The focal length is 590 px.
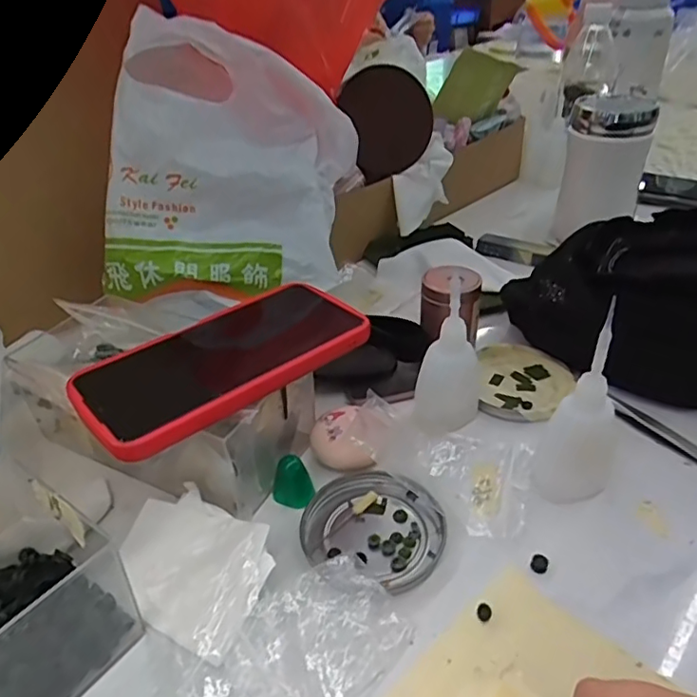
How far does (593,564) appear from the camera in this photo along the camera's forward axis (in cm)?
31.4

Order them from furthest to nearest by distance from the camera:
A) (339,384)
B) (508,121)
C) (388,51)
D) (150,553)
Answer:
(388,51), (508,121), (339,384), (150,553)

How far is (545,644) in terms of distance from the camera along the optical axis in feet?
0.919

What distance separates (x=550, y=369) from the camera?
1.462 feet

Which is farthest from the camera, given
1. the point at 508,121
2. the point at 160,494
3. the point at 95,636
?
the point at 508,121

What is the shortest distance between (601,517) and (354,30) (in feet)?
1.382

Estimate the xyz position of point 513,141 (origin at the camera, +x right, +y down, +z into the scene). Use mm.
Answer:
(211, -265, 757)

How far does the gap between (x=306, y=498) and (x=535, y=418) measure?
0.538ft

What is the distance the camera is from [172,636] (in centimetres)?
28.8

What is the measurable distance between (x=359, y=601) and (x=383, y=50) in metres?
0.753

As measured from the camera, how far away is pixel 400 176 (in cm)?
59.5

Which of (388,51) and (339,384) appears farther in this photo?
(388,51)

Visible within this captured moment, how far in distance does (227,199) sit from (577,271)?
27.4 cm

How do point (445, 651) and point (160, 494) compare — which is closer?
point (445, 651)

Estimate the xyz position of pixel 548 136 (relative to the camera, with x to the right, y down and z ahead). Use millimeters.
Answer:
(278, -295, 824)

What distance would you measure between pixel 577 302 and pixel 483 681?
269mm

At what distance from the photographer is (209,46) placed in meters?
0.449

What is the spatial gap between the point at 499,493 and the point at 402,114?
392mm

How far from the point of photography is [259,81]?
46.8 centimetres

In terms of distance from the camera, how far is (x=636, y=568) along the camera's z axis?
0.312m

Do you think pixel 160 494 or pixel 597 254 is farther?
pixel 597 254

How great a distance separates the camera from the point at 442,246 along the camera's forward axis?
0.591 metres

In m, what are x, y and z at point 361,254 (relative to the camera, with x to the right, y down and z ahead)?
(0.013, -0.098, 0.611)
